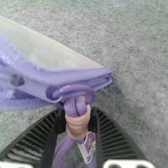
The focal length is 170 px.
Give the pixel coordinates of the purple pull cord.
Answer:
[75, 107]

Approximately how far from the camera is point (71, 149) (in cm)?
20.1

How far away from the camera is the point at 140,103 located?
222 millimetres

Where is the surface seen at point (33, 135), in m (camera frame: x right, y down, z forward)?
(-0.028, 0.029, 0.093)

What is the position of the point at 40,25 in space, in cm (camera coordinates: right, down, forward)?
(-9.1, -12.3, 35.0)

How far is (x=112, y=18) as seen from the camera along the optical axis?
0.33m

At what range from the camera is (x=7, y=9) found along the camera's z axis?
0.41 meters

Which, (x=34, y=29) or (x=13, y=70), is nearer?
(x=13, y=70)

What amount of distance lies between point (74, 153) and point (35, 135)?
117 mm

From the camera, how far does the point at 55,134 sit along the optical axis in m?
0.11

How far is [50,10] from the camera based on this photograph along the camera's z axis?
1.240 feet

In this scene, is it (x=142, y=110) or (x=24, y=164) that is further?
(x=142, y=110)

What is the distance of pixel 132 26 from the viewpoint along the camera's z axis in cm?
30.7

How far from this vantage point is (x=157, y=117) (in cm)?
20.8

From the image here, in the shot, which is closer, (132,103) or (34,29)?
(132,103)

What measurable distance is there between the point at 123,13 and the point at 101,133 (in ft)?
0.96

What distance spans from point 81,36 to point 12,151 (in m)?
0.26

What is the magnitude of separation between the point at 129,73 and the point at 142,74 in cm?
1.9
